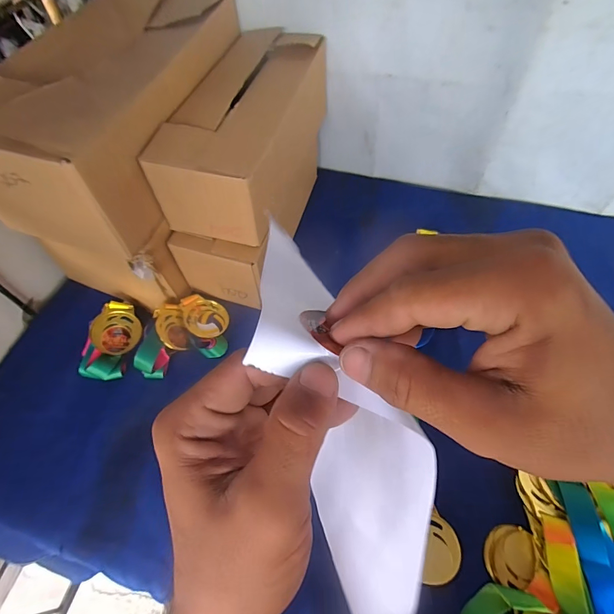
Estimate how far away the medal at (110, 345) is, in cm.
51.7
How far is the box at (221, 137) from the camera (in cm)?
50.0
